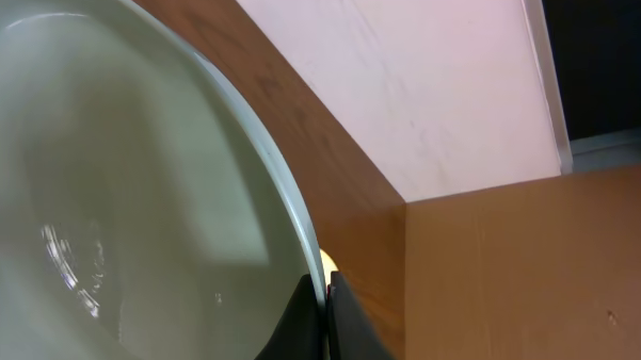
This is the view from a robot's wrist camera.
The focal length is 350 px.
- I'd like to know the distance between the spot at pixel (97, 255) and the spot at pixel (465, 118). Give it in inches. Answer in a sentence.
- In the real scene, the spot at pixel (97, 255) and the spot at pixel (465, 118) are separated by 26.1 in, point to point.
- I'd like to know the distance between the spot at pixel (336, 43) and the spot at pixel (539, 77). Give it in inches. Answer in a sentence.
- In the real scene, the spot at pixel (336, 43) and the spot at pixel (539, 77) are separated by 13.5 in, point to point.
- I'd like to know the distance between the spot at pixel (460, 310) and the spot at pixel (391, 72). Give it in inches. Answer in a sentence.
- In the real scene, the spot at pixel (460, 310) and the spot at pixel (391, 72) are separated by 19.7 in, point to point.
- Is it the spot at pixel (465, 118) or the spot at pixel (336, 43) that's farther from the camera? Answer in a sentence.
- Checking the spot at pixel (465, 118) against the spot at pixel (336, 43), the farther from the camera turns out to be the spot at pixel (465, 118).
- Checking: how far is the spot at pixel (460, 310) from my camera right now in inches? Answer in a sentence.
- The spot at pixel (460, 310) appears at a camera distance of 28.5 in.
- Which one is deeper in the image, the spot at pixel (391, 72) or the spot at pixel (97, 255)? Answer in a sentence.
- Between the spot at pixel (97, 255) and the spot at pixel (391, 72), the one lying at greater depth is the spot at pixel (391, 72).
- what depth is the spot at pixel (539, 77) at
Give it in inches. Answer in a sentence.
- The image puts the spot at pixel (539, 77) at a depth of 22.6 in.
